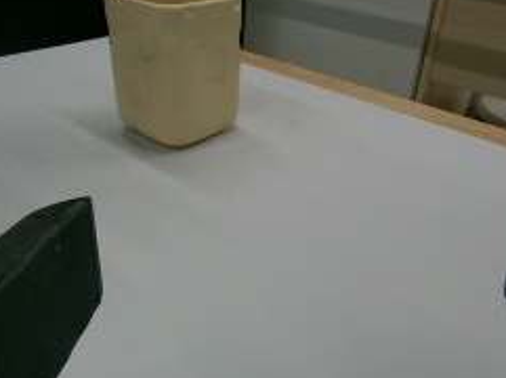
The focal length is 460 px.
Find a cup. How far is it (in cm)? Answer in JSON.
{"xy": [173, 19], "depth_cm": 30.3}
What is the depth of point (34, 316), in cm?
6.9
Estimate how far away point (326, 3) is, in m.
1.59
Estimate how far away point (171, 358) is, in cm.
19.6
